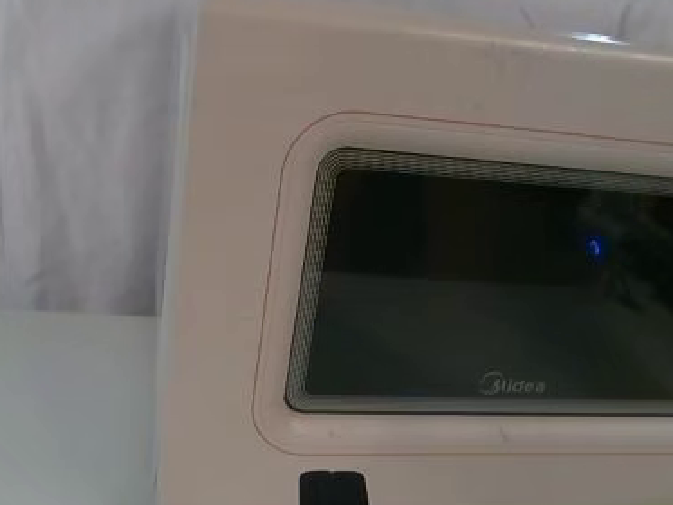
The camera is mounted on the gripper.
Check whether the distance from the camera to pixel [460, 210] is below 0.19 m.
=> No.
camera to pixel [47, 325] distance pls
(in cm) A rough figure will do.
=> About 53 cm.
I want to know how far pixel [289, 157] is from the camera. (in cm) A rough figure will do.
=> About 28 cm.
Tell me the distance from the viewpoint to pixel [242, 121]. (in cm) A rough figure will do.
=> About 27 cm.
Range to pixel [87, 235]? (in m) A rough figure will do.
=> About 0.60 m.
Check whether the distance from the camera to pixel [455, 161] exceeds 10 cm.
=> Yes.
